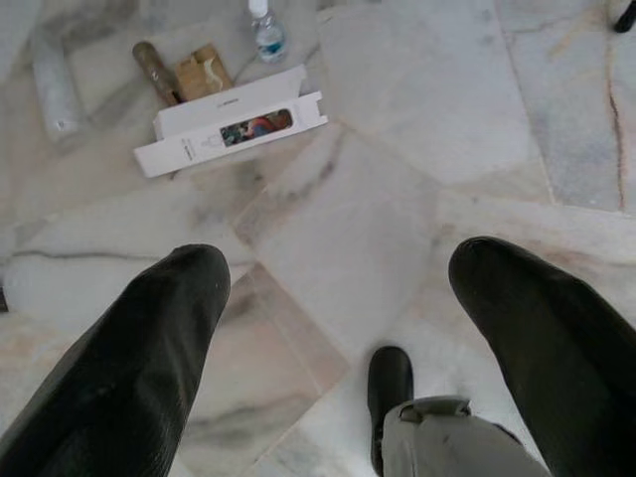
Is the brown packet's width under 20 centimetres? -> yes
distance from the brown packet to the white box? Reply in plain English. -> The brown packet and the white box are 14.2 centimetres apart.
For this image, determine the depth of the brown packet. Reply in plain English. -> The camera is separated from the brown packet by 74.6 centimetres.
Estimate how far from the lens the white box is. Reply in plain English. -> The photo places the white box at a depth of 70.9 centimetres.
